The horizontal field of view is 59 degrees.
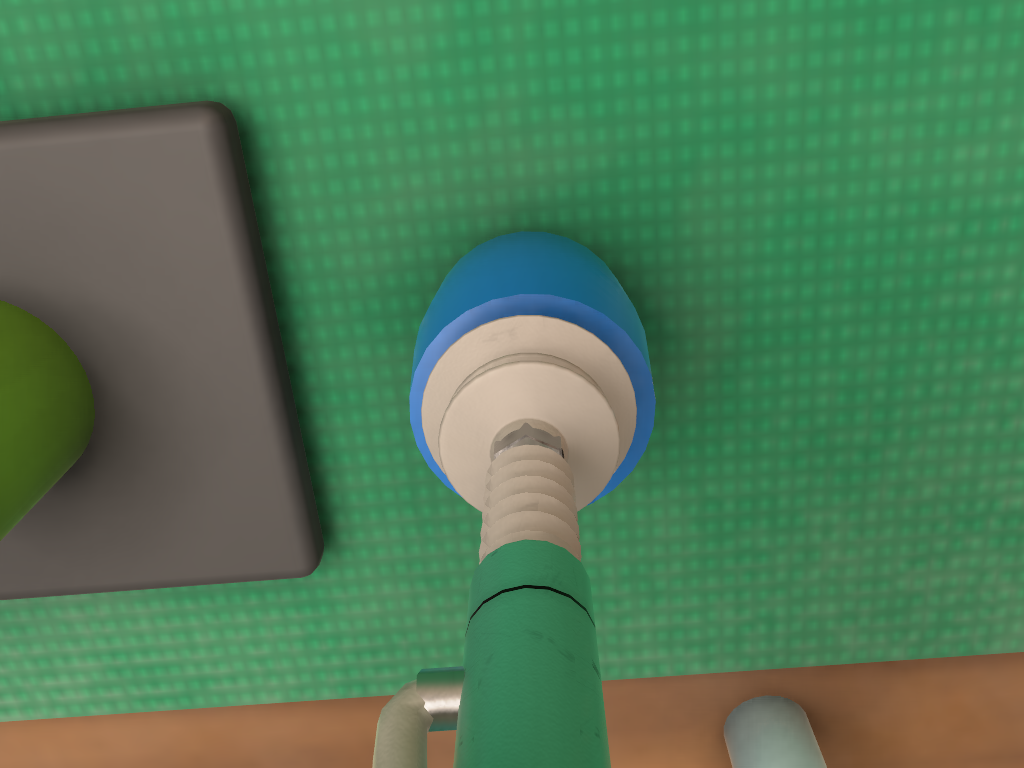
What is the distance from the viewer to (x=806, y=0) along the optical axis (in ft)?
0.742

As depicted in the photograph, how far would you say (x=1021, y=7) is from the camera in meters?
0.226

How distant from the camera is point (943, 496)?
281 millimetres

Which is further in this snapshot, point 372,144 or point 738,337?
point 738,337

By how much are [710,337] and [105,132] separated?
168 mm

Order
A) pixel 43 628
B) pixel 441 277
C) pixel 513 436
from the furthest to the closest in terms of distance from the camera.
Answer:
pixel 43 628
pixel 441 277
pixel 513 436

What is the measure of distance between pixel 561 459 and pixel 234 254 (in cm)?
11.9

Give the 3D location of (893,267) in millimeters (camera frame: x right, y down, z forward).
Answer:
(106, -32, 253)

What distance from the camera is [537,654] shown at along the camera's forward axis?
108 millimetres

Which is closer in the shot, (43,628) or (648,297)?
(648,297)

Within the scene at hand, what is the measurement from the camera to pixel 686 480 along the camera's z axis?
0.918 ft

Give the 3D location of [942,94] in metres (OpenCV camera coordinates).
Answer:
(0.111, -0.075, 0.234)

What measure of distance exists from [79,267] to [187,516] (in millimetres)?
77

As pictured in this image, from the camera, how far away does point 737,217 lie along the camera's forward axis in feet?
0.812

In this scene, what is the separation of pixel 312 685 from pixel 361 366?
12.1cm

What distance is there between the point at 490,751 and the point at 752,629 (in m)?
0.225

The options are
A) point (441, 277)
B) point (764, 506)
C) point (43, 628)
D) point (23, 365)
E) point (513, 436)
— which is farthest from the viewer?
point (43, 628)

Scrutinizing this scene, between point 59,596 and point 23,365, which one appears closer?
point 23,365

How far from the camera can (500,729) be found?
9.8 centimetres

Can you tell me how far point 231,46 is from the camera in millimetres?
232

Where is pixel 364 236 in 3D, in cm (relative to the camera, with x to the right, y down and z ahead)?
(-4.1, -4.1, 25.1)

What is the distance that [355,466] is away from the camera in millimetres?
279

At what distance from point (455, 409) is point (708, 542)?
14.3cm
